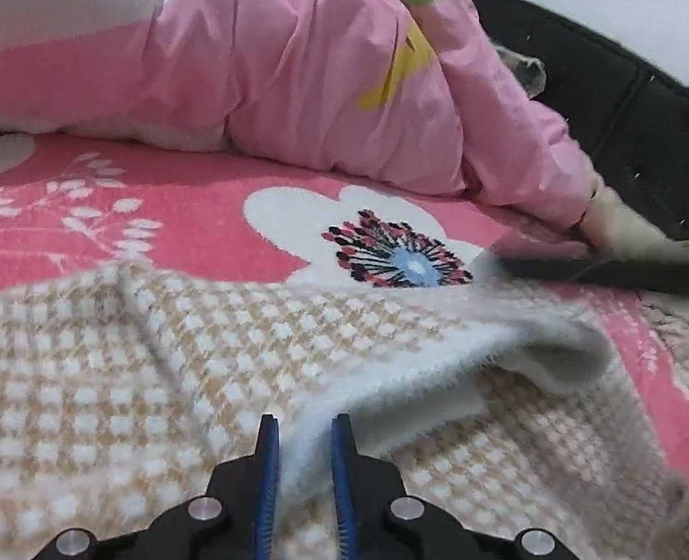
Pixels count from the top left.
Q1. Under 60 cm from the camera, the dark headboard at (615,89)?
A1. No.

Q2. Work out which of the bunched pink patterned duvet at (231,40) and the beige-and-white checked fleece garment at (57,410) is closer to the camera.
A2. The beige-and-white checked fleece garment.

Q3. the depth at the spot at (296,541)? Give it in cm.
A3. Approx. 10.9 cm.

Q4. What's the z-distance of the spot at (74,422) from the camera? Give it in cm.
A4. Approx. 11.6 cm.

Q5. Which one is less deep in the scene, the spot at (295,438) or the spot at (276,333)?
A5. The spot at (295,438).

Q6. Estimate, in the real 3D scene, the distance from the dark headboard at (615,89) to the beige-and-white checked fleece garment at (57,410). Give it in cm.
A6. Approx. 118.3 cm.

